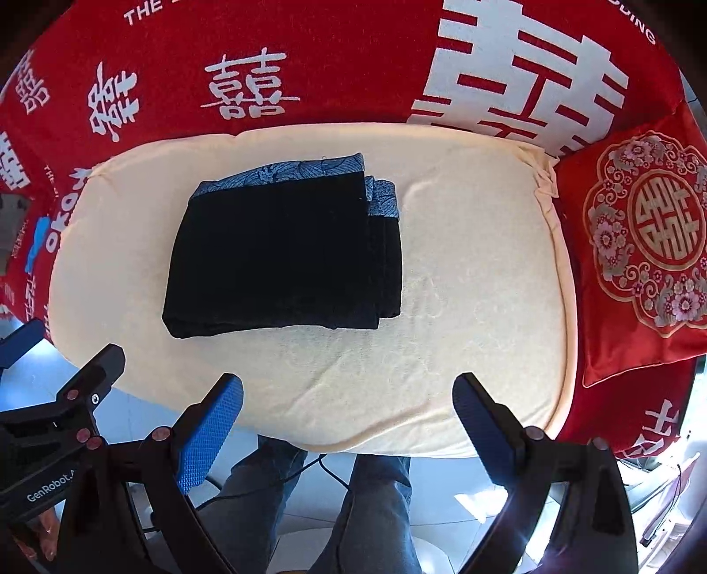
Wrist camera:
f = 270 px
Relative to the camera, the spot at <450, 464> sits at a depth of 786 mm.
The distance from the camera to the spot at <425, 103> is 340 mm.
The distance between the lens and the spot at <425, 303> is 332 mm.
In camera coordinates, the spot at <167, 148> has a depth of 426 mm.
